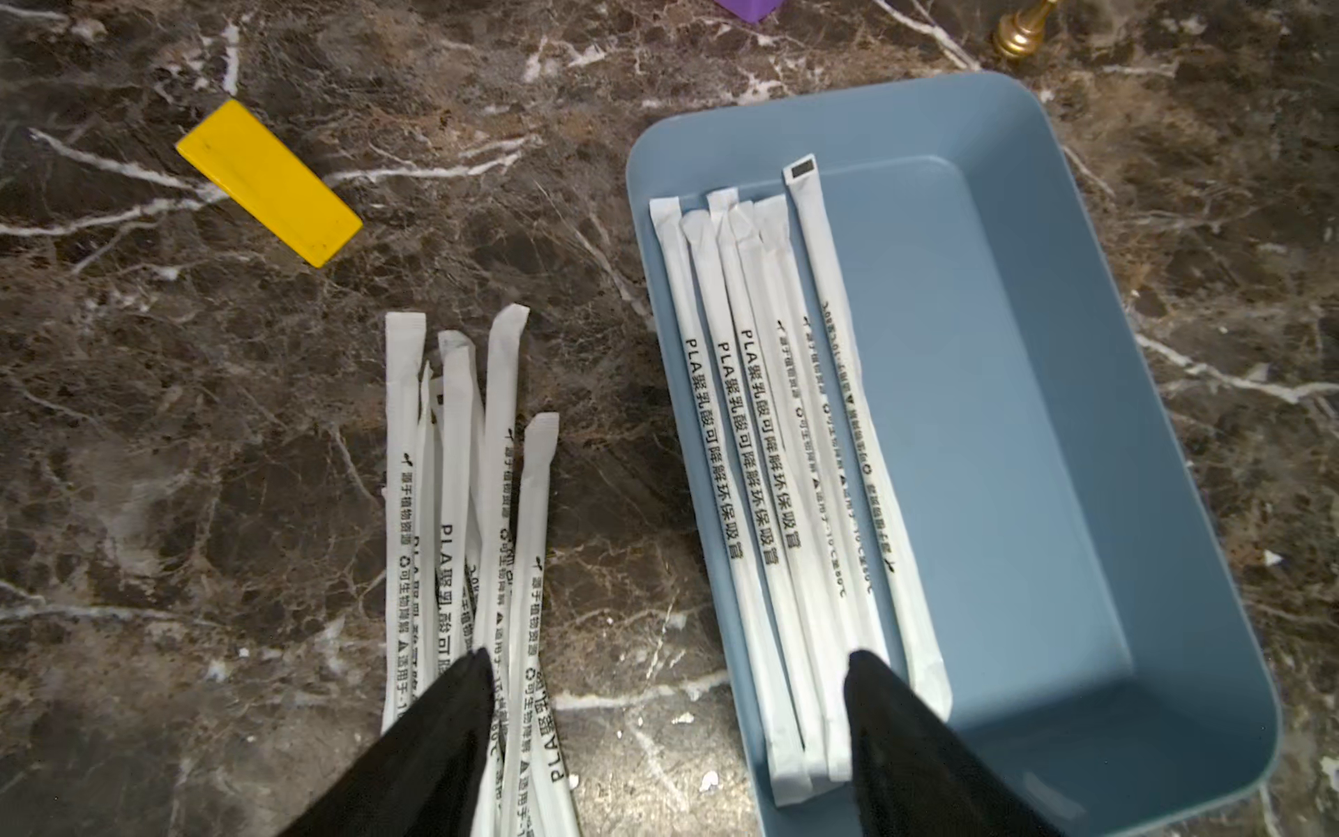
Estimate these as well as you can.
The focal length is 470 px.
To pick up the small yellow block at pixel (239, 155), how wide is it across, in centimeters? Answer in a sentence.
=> Width-wise, the small yellow block at pixel (239, 155) comes in at 2.9 cm.
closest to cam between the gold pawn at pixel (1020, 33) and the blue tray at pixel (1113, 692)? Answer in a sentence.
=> Looking at the gold pawn at pixel (1020, 33) and the blue tray at pixel (1113, 692), what sits nearer the lens is the blue tray.
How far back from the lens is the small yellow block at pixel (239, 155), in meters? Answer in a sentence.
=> The estimated depth of the small yellow block at pixel (239, 155) from the camera is 0.189 m.
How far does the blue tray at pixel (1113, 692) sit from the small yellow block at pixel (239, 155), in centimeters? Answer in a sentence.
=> A straight line from the small yellow block at pixel (239, 155) to the blue tray at pixel (1113, 692) would be 41.5 cm long.
